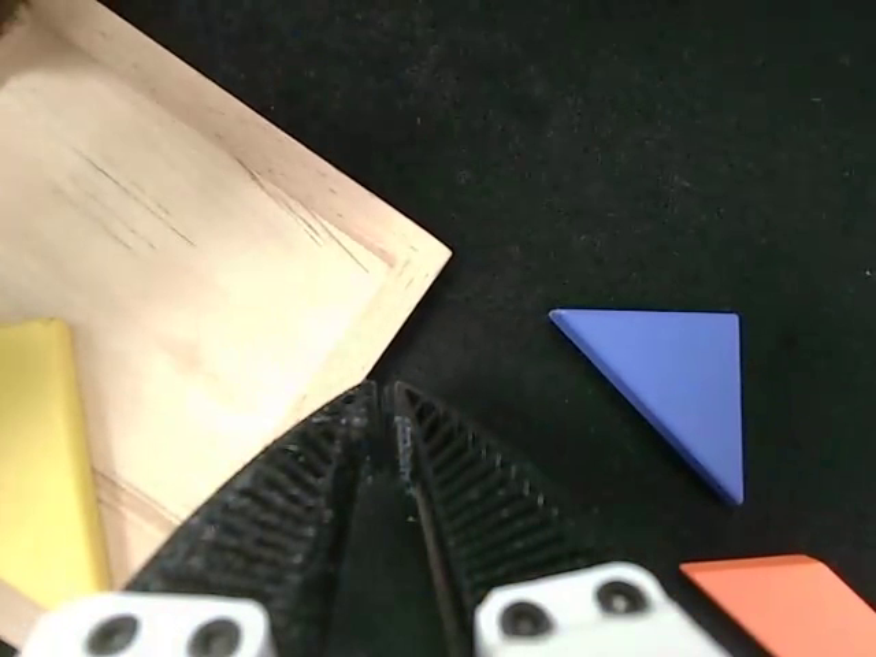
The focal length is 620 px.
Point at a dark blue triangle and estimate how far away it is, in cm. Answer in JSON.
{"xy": [670, 377], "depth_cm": 15.3}
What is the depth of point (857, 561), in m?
0.165
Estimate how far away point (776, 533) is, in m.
0.162
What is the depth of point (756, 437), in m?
0.164
